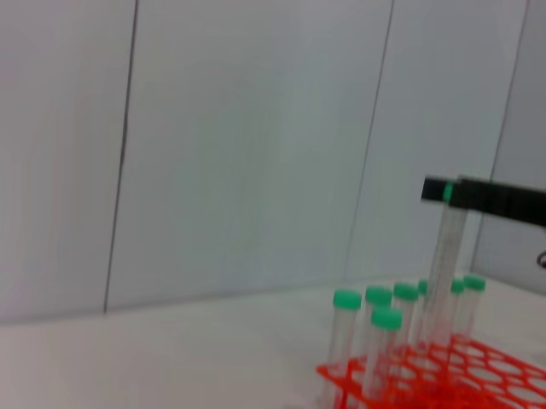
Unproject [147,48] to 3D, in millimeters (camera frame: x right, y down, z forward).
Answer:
(-125, -164, 543)

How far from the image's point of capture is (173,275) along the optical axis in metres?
0.63

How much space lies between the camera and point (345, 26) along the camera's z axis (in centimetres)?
69.9

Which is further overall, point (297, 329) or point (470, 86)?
point (470, 86)

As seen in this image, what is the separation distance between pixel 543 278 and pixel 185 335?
28.05 inches

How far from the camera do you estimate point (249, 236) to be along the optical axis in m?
0.69

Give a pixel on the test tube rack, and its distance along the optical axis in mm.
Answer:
(495, 374), 462 mm

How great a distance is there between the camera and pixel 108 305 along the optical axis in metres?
0.59

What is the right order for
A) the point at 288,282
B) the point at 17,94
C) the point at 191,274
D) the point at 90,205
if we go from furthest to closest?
the point at 288,282
the point at 191,274
the point at 90,205
the point at 17,94

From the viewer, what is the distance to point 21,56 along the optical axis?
1.560ft

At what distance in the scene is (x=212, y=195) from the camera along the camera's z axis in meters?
0.64

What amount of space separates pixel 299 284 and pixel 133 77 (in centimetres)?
38.6

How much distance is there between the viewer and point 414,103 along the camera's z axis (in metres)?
0.82

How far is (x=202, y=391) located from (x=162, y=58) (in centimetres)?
34.0

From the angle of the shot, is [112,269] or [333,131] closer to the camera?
[112,269]

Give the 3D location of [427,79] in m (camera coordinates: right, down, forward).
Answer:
(0.254, -0.202, 0.828)

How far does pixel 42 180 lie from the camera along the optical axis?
0.51 metres

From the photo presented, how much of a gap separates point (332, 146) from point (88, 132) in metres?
0.34
